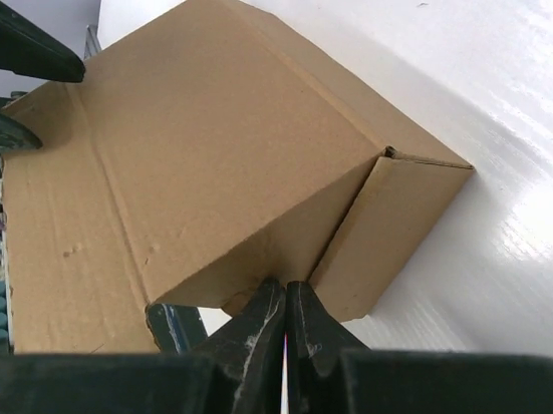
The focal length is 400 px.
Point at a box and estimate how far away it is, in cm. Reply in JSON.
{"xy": [217, 159], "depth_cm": 14.3}
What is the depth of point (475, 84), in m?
0.152
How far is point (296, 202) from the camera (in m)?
0.121
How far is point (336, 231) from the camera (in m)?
0.140
